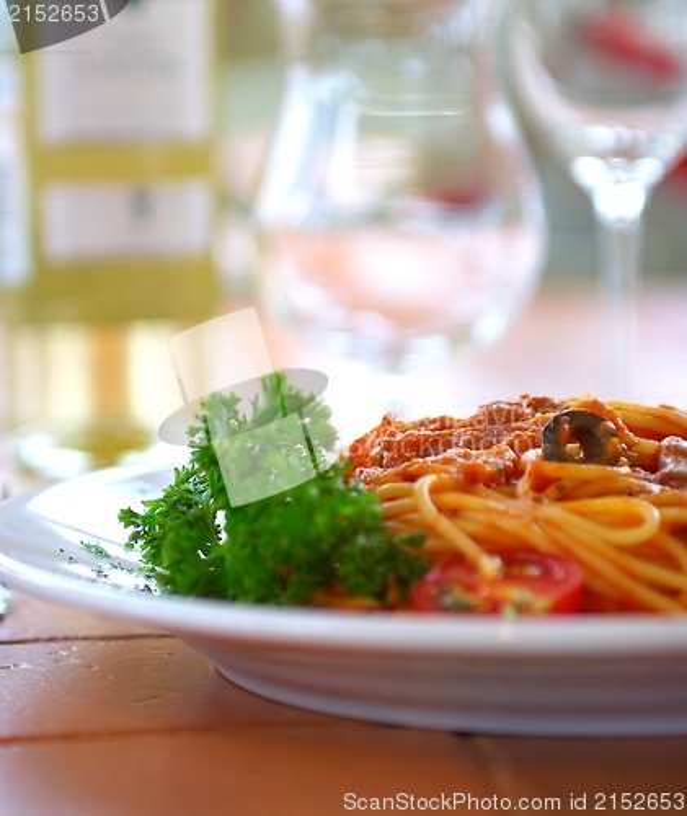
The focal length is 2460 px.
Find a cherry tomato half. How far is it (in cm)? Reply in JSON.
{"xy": [503, 589], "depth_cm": 47.7}
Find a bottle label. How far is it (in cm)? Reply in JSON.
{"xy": [126, 219], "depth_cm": 91.8}
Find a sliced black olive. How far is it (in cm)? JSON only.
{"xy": [581, 439], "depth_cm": 54.5}
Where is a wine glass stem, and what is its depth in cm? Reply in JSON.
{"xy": [620, 279], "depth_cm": 95.8}
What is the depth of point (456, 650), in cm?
42.1
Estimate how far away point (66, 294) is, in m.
0.903
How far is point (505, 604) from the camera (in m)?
0.469
